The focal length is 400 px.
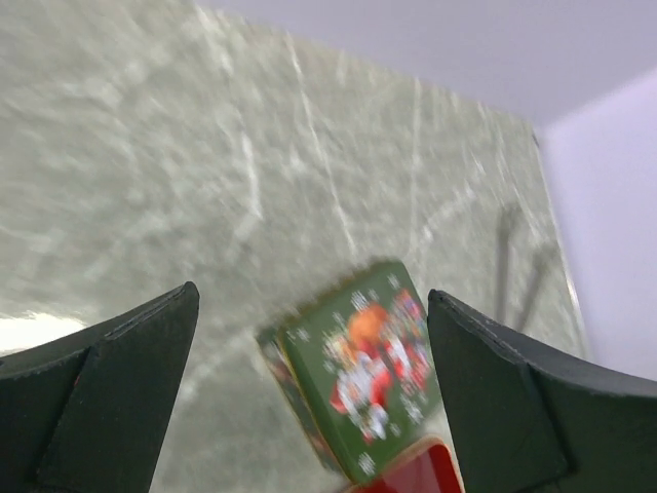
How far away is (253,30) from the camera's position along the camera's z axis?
51.3cm

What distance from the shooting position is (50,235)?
1.108 feet

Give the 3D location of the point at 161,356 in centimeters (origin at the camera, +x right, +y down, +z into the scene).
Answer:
(-4.9, 3.2, 11.8)

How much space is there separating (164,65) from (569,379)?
481 mm

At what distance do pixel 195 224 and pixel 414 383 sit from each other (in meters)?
0.281

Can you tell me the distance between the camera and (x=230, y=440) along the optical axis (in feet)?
1.218

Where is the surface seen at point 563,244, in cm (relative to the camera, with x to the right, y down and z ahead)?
(46.7, -0.8, 79.0)

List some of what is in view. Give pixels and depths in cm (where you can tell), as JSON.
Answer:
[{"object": "green lid", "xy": [365, 380], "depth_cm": 38.9}, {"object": "table", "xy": [311, 297]}]

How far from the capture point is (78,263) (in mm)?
343

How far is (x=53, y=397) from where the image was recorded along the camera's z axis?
0.072 m

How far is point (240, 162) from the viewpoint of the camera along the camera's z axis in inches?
17.83

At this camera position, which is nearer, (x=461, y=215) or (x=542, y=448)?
(x=542, y=448)

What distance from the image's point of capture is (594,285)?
2.568 ft

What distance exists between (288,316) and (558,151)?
73.8 cm

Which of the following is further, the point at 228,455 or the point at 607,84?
the point at 607,84

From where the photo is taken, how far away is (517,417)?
0.079 m

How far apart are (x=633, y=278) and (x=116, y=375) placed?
2.895 feet

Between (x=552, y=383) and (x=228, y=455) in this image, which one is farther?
(x=228, y=455)
